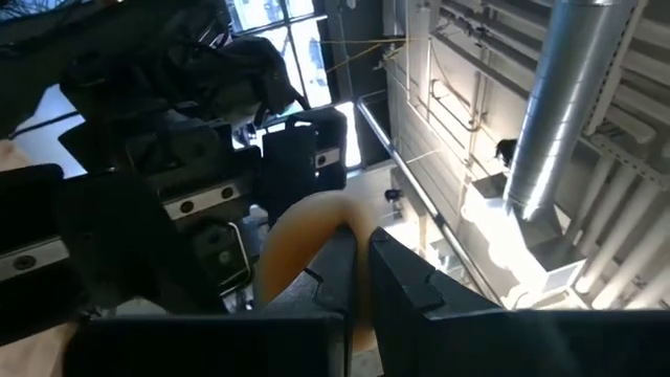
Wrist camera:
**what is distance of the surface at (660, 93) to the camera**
78.9 inches

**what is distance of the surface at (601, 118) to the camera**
89.2 inches

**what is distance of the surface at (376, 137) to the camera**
211.2 inches

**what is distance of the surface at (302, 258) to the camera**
4.0 inches

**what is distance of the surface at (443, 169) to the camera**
175.8 inches

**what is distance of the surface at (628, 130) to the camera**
86.2 inches

